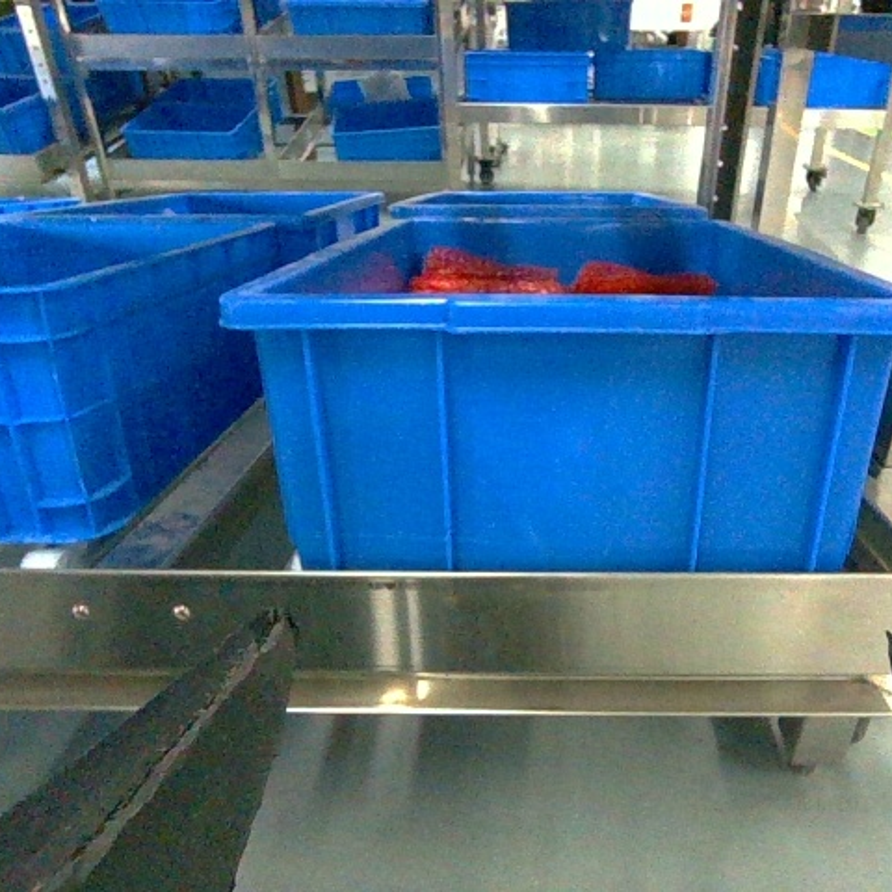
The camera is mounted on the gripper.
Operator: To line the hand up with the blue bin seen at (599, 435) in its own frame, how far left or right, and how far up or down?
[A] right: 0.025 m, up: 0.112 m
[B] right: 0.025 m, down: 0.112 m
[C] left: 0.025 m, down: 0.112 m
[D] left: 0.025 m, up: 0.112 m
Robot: [B] right: 0.025 m, down: 0.112 m
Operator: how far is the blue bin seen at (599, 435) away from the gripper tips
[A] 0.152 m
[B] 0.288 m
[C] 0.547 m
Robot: [B] 0.288 m
